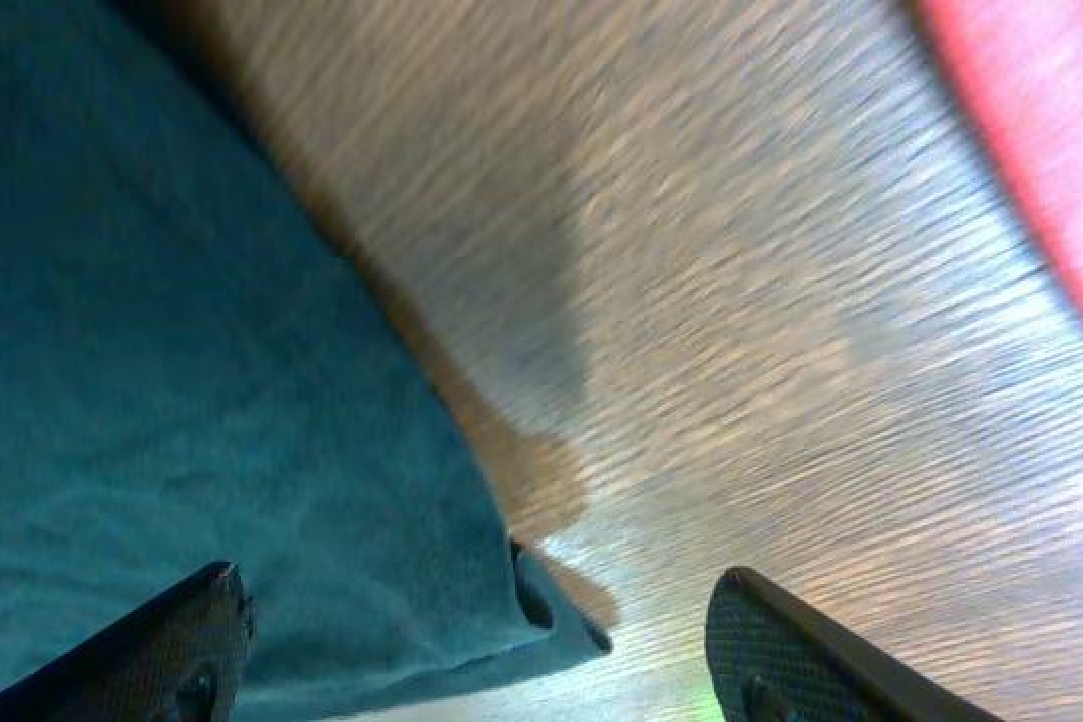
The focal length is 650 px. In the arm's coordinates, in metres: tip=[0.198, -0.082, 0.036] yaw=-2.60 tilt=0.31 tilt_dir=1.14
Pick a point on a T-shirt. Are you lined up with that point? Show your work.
T-shirt: pixel (83, 402)
Spot straight below the gripper: (538, 402)
Offset right in the picture: about -0.123 m
Offset up in the picture: about -0.025 m
Picture right, in the arm's axes = (cos(yaw), sin(yaw)) = (cos(-2.60), sin(-2.60)) = (-0.857, -0.516)
Picture up, in the arm's axes = (-sin(yaw), cos(yaw)) = (0.516, -0.857)
Move = offset right * picture right + offset up * picture up = -0.123 * (-0.857, -0.516) + (-0.025) * (0.516, -0.857) = (0.093, 0.085) m
New position = tip + move = (0.198, -0.082) + (0.093, 0.085) = (0.291, 0.003) m
Distance to move = sqrt(0.093^2 + 0.085^2) = 0.126 m
Lined up (within 0.02 m)? 0.126 >= 0.02, so no
